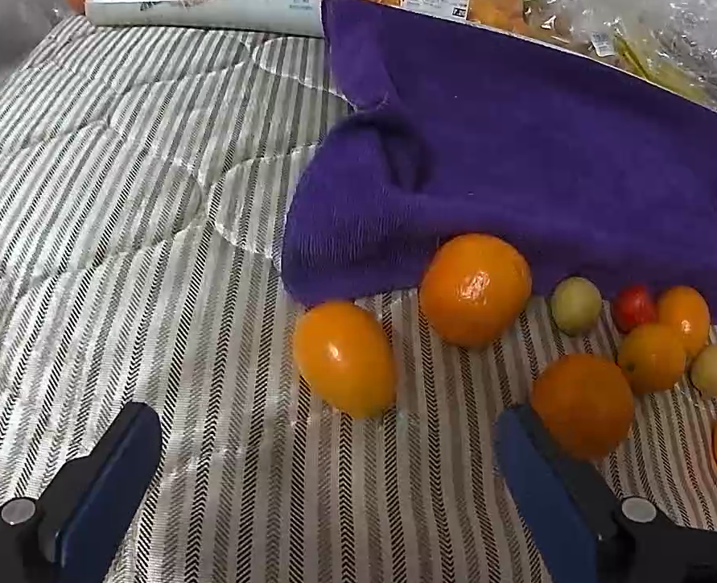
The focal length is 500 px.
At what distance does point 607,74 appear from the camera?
0.330 meters

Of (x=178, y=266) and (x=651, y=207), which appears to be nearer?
(x=178, y=266)

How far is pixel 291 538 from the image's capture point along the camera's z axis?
0.141m

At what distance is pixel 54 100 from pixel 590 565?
33.8 centimetres

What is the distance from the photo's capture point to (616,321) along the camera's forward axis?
0.215m

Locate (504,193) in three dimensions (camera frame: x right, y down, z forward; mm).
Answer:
(79, -51, 253)

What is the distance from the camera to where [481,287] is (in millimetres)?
172

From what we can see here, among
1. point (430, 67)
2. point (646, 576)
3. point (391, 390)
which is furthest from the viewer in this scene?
point (430, 67)

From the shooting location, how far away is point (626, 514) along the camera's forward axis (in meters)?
0.070

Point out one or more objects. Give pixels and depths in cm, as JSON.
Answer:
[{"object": "fruit", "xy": [581, 364], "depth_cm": 16.7}]

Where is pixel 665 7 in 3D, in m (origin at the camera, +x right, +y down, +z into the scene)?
(0.306, -0.272, 0.356)

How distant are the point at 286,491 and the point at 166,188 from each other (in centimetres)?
15.3

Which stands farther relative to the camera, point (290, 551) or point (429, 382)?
point (429, 382)

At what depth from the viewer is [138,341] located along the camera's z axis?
0.172 metres

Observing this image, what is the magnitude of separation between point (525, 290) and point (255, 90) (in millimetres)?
204

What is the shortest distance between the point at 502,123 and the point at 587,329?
0.511ft

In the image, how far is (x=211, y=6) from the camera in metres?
0.309

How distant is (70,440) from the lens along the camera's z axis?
0.145 metres
